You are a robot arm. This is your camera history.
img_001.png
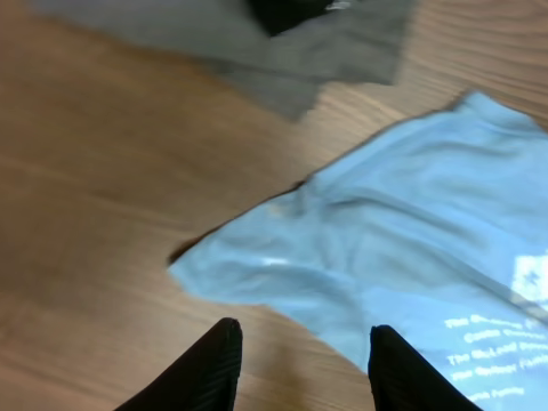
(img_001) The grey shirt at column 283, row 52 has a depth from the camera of 0.24 meters.
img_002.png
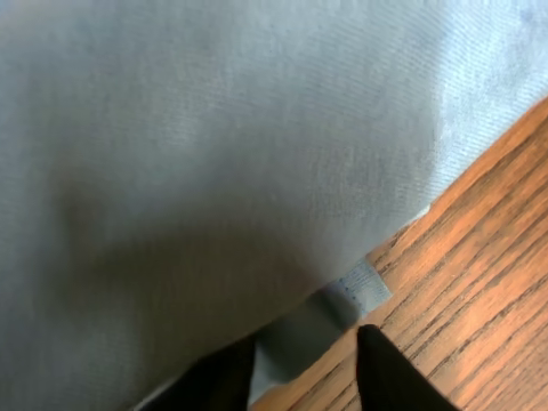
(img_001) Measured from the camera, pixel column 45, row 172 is 0.32 meters away.
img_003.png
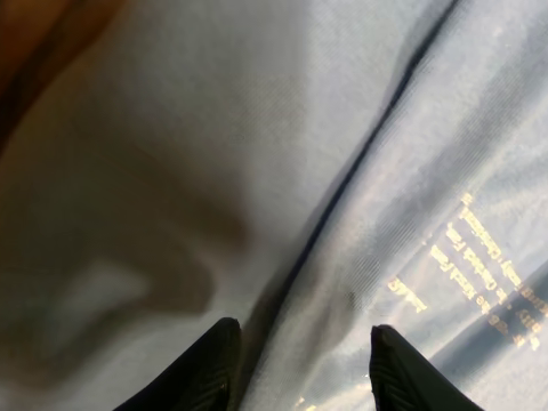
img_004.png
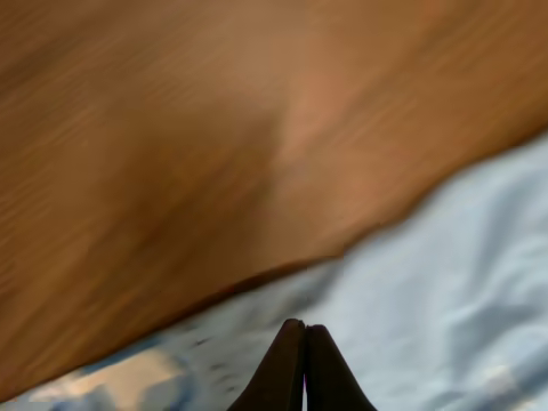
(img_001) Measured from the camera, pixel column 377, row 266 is 0.34 meters away.
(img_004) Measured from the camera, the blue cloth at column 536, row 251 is 0.24 meters away.
